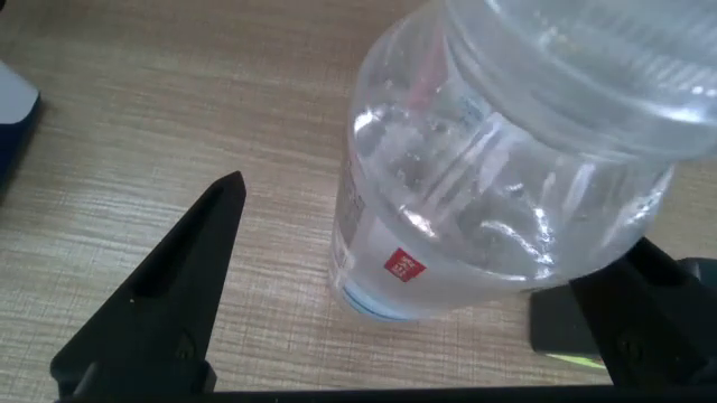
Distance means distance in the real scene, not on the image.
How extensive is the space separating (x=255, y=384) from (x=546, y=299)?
0.16 meters

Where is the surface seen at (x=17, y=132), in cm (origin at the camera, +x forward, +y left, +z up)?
(20.6, 19.4, 3.9)

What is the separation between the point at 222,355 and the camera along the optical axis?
18.6cm

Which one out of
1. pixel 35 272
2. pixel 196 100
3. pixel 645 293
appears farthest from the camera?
pixel 196 100

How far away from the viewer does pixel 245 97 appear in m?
0.24

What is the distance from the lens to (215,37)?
0.26m

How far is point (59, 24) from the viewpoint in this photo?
0.812ft

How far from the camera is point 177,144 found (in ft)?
0.74

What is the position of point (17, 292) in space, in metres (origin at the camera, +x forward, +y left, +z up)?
(0.185, 0.174, -0.047)

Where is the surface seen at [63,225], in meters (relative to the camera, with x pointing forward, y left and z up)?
(0.199, 0.162, -0.014)

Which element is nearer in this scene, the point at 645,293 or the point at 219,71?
the point at 645,293

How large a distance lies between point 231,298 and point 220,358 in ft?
0.10

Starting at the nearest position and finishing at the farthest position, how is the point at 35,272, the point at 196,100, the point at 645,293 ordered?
the point at 645,293
the point at 35,272
the point at 196,100

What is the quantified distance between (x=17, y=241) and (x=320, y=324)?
16.8 cm

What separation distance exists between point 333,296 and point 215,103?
0.15 metres

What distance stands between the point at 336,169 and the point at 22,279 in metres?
0.18

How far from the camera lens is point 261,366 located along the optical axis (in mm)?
186

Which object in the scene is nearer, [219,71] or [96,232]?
[96,232]

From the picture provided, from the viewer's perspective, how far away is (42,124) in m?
0.22

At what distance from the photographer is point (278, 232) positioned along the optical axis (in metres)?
0.21

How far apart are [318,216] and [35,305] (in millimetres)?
151

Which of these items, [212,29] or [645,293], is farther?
[212,29]

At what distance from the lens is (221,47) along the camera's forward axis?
0.26 meters
